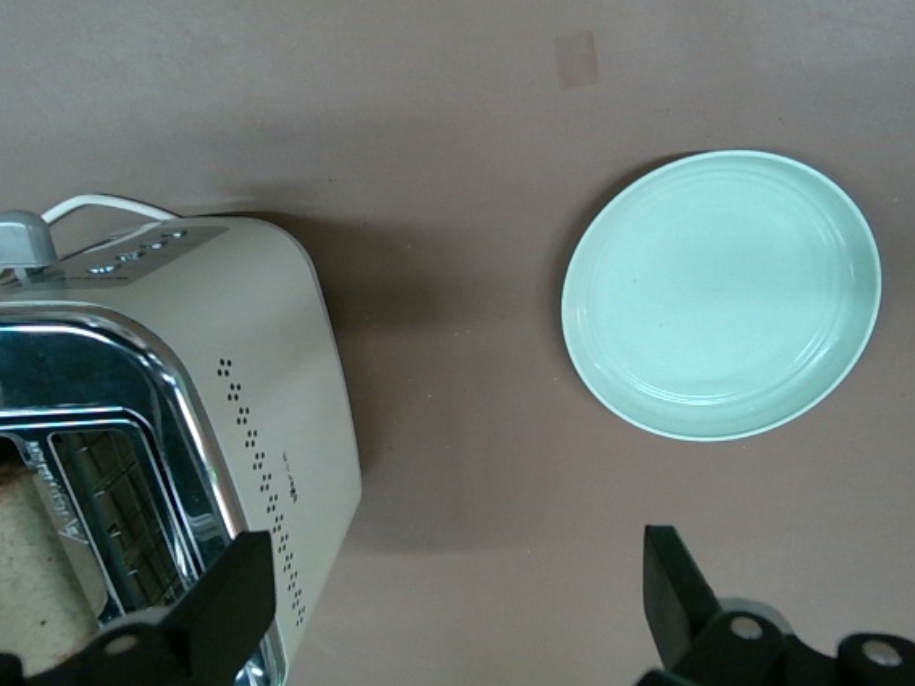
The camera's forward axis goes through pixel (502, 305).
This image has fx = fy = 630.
where is the toaster relative to the camera? answer as x, y, z in centimeters, using x right, y down, z forward.
=> (-14.1, 2.8, 25.8)
